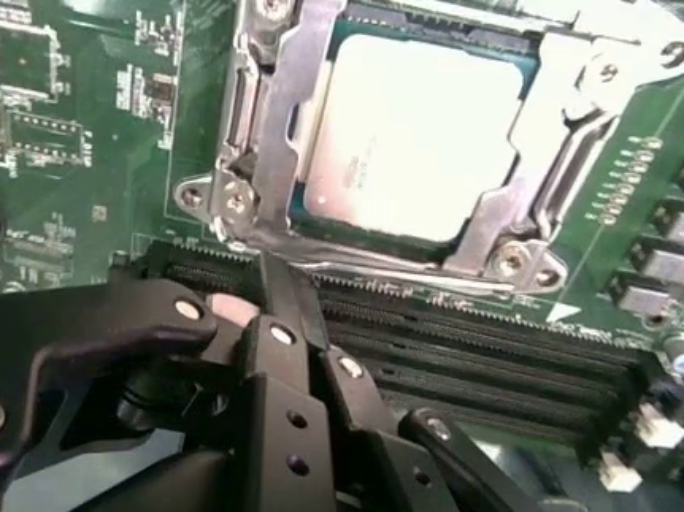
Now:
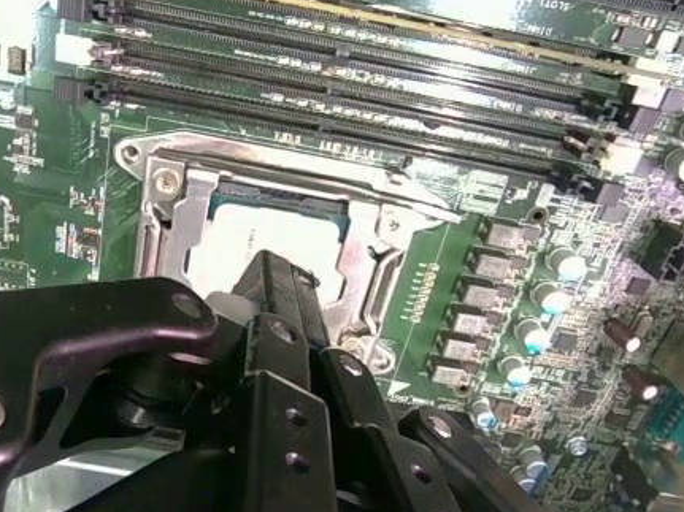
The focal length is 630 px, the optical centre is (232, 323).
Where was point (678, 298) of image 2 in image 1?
out of view
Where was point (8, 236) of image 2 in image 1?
[56, 86]
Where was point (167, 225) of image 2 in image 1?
[268, 70]
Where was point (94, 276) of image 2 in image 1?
[166, 144]
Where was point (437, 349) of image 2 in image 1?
[631, 263]
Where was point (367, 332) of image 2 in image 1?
[536, 234]
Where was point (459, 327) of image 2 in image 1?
[677, 233]
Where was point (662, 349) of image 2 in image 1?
out of view
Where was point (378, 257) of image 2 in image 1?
[572, 124]
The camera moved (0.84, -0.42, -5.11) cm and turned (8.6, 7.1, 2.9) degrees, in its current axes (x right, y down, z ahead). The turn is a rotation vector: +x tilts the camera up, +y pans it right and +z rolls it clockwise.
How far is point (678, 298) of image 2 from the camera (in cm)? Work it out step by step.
Match in image 1: out of view, so can't triangulate
Estimated depth ≈ 20.7 cm
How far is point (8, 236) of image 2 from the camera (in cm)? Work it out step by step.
Match in image 1: (56, 86)
Lens distortion: small
With the camera's turn undone = (56, 86) rotated by (-8.6, -7.1, -2.9) degrees = (-32, 192)
Parallax in y = 192 − 236 = -44 px
Pixels from centre = 192 − 323 = -131 px
Depth = (focal length × move down − pixels from centre × move ahead) ÷ parallax = (630 × (-0.42) − (-131) × (-5.11)) ÷ (-44) = (-264.6 − 669.41) ÷ (-44) = -934.01 ÷ (-44) = 21.2 cm
